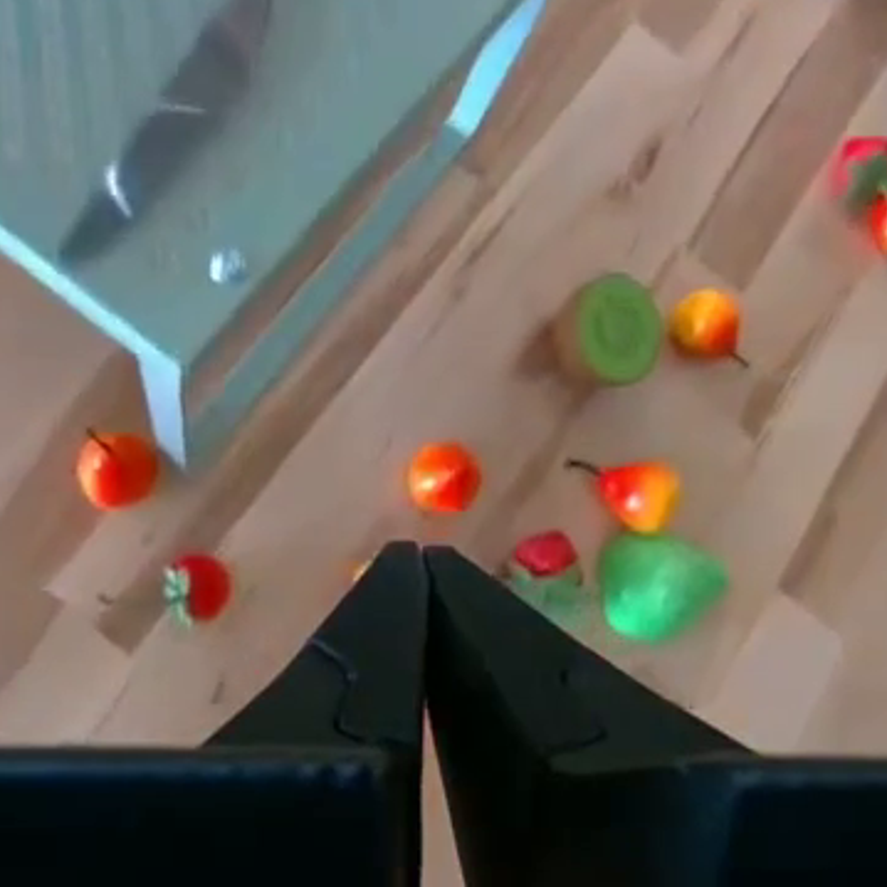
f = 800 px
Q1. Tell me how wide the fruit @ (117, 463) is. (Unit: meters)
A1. About 0.031 m, judging by the image.

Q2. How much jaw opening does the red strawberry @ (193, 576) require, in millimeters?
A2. Looks like 26 mm.

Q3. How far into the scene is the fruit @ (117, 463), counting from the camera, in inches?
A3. 12.4 in, roughly.

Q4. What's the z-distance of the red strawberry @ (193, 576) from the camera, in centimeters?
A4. About 31.6 cm.

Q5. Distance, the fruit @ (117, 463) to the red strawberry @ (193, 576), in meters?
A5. Estimated: 0.054 m.

